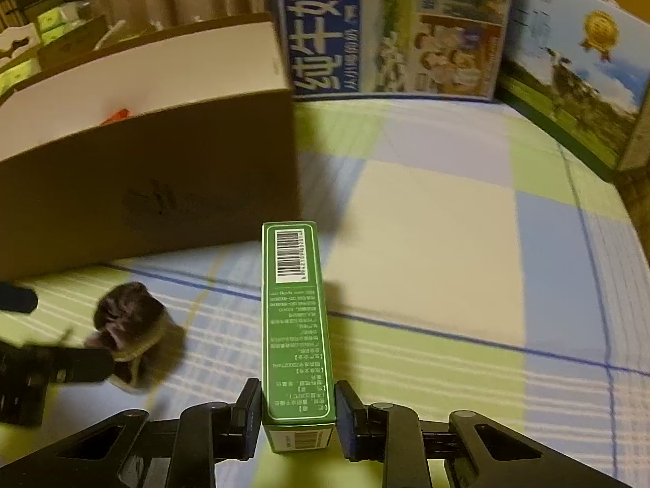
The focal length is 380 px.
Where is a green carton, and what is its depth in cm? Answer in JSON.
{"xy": [294, 324], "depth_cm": 15.1}
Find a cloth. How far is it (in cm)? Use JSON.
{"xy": [449, 192], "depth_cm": 30.4}
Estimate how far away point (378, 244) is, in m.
0.273
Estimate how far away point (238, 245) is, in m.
0.280
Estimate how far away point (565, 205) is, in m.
0.292
